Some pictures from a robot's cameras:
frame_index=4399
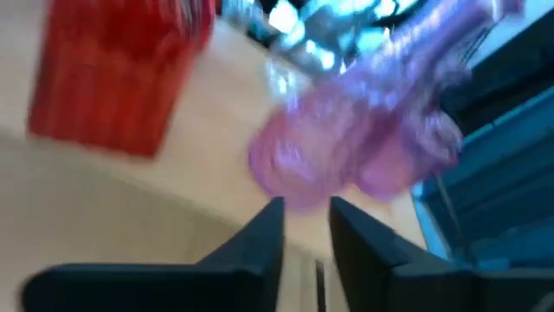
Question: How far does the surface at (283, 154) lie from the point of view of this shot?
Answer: About 180 mm.

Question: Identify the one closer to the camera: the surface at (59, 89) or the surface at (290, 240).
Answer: The closer one is the surface at (59, 89).

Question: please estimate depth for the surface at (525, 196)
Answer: It's roughly 2211 mm from the lens.

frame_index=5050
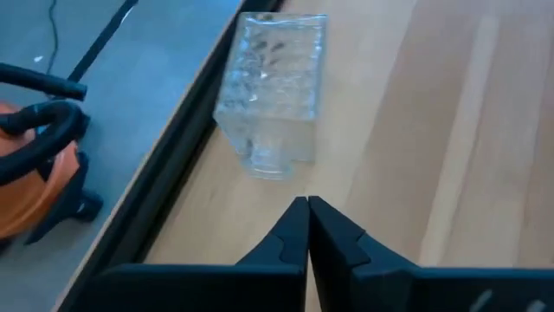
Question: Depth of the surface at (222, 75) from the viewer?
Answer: I'd estimate 199 mm.

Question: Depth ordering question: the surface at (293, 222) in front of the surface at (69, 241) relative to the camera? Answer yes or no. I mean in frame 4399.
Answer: yes

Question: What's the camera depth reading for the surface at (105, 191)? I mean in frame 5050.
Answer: It's roughly 1139 mm from the lens.

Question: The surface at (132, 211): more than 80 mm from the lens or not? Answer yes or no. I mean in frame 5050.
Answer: yes

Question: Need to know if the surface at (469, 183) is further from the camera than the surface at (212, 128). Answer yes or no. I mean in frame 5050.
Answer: no

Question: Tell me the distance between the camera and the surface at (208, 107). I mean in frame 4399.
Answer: It's 192 mm away.

